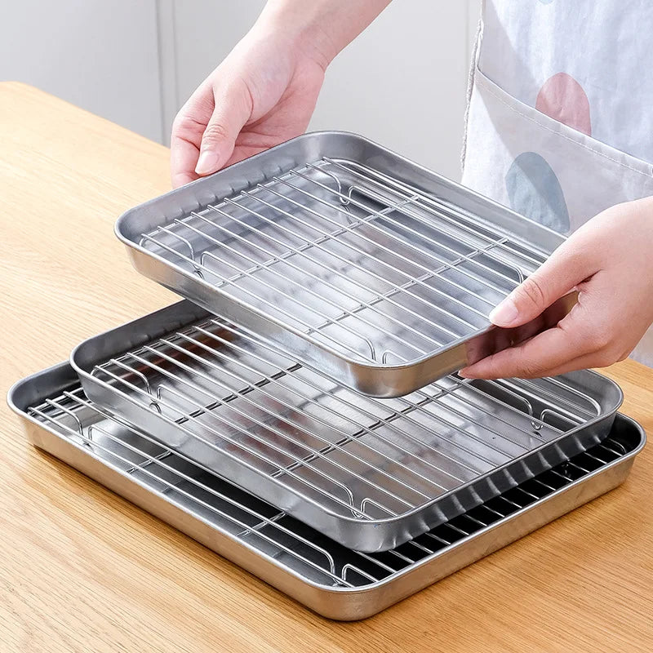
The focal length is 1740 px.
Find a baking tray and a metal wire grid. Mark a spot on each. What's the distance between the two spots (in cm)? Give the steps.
Baking tray: pixel (287, 535), depth ≈ 102.9 cm
Metal wire grid: pixel (277, 522), depth ≈ 103.9 cm
Gap in the image plane ≈ 0.9 cm
Depth gap = 103.9 - 102.9 = 1.0 cm
Straight-line distance = sqrt(gap in the image plane^2 + depth gap^2) = sqrt(0.9^2 + 1.0^2) = 1.3 cm
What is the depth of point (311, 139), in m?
1.220
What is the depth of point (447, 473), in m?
1.043
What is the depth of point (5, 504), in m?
1.073
